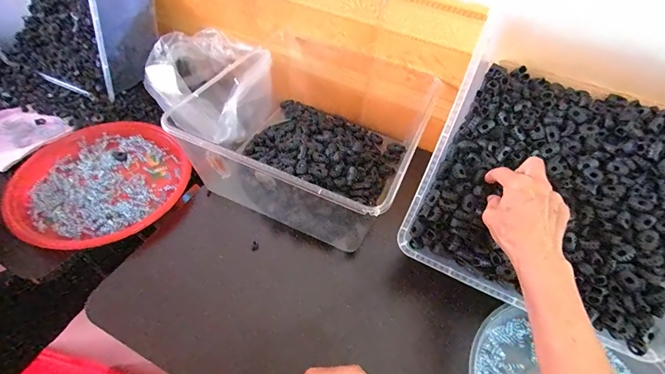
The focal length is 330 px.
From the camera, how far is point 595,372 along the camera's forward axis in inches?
9.81

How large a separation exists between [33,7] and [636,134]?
104.5 cm

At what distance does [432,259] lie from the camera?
405 mm

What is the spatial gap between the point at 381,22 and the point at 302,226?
0.332m

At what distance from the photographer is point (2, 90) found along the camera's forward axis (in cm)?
63.1

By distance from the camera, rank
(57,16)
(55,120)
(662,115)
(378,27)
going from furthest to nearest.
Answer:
1. (57,16)
2. (55,120)
3. (378,27)
4. (662,115)

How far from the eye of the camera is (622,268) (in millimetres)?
361

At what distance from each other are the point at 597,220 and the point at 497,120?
165 millimetres

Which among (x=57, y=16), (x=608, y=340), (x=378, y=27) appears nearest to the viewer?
(x=608, y=340)

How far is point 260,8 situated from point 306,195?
0.373 m

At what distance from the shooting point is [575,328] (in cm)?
26.6

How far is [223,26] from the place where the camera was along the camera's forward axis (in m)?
0.729

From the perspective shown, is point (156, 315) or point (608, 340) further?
point (156, 315)

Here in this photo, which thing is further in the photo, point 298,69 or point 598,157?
point 298,69

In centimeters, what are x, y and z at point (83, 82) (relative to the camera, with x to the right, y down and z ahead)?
(-46.2, -19.3, 61.6)

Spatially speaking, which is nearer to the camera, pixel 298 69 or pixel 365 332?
pixel 365 332

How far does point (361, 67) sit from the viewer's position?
57.7cm

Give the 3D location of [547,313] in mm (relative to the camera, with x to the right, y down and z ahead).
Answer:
(181, 106, 280)

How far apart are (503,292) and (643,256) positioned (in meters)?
0.148

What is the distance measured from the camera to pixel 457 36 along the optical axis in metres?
0.475

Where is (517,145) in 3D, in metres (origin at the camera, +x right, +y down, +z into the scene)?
(0.244, -0.054, 0.438)

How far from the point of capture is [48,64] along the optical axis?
658 mm

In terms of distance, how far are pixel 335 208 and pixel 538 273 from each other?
0.255m
